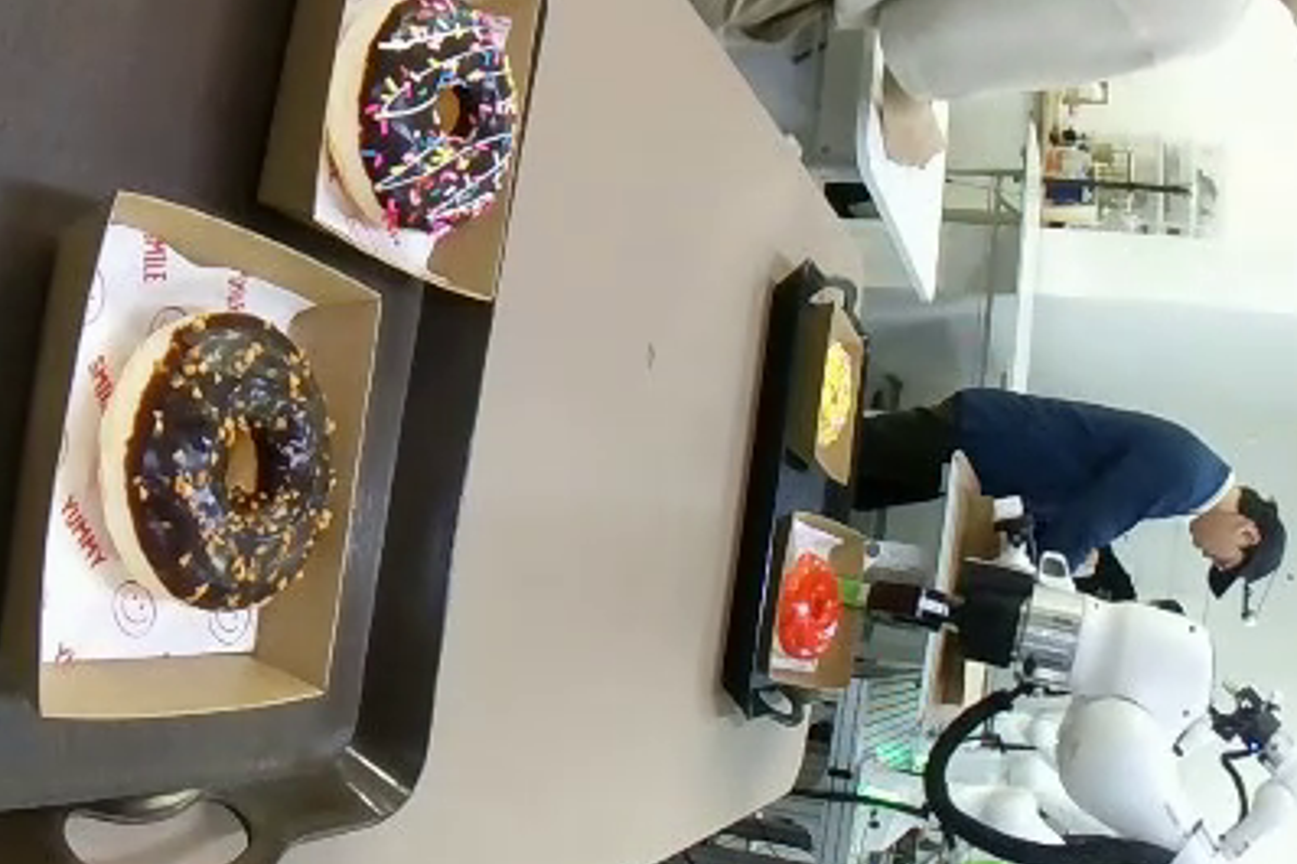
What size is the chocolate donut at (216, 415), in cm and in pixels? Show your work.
True size ~ 9.0 cm
Edge pixels: (215, 314), (215, 608)
Size in pixels = 608 - 314 = 294 px
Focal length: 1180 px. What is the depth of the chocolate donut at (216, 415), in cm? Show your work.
Distance = focal length * true size / size in pixels = 1180 * 9.0 / 294 = 36.1 cm
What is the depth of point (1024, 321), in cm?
433.8
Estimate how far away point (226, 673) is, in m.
0.380
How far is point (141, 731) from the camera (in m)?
0.372
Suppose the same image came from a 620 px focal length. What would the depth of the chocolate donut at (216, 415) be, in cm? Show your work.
Distance = focal length * true size / size in pixels = 620 * 9.0 / 294 = 19.0 cm
